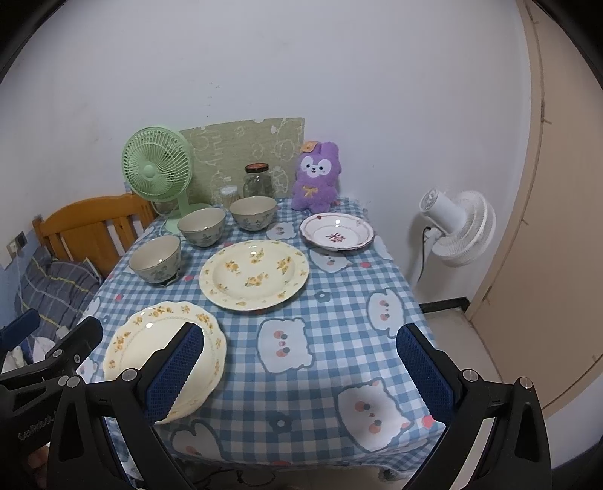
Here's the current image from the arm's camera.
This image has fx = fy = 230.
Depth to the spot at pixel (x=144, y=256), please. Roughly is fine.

0.44 meters

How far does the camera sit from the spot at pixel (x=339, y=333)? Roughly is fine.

0.35 meters

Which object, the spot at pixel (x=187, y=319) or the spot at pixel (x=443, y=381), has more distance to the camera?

the spot at pixel (x=187, y=319)

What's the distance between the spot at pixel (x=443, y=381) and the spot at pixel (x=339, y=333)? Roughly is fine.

0.30 meters

